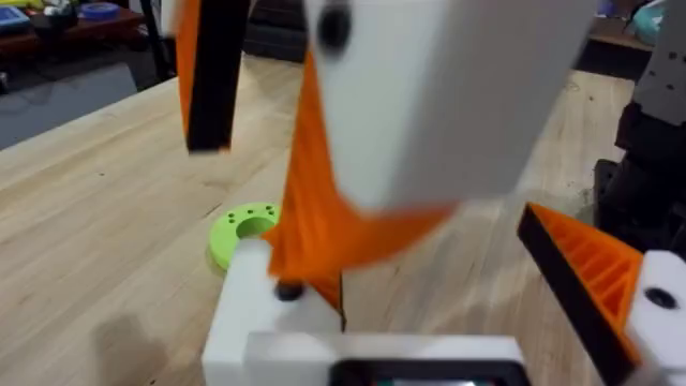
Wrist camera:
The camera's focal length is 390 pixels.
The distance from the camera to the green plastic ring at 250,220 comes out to 39.5 cm.
